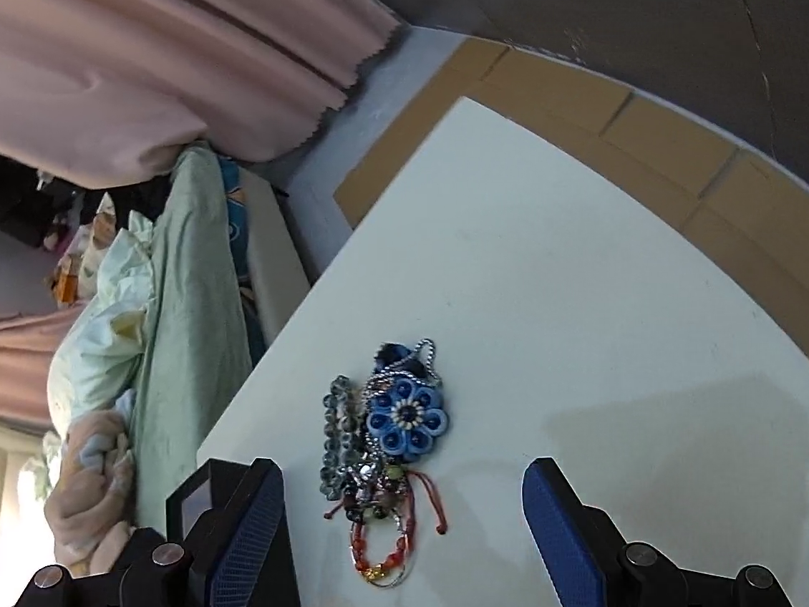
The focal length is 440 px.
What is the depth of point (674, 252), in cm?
14.8
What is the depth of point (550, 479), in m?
0.10
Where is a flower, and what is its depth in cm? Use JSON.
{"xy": [406, 422], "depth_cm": 21.2}
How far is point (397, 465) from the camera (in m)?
0.22
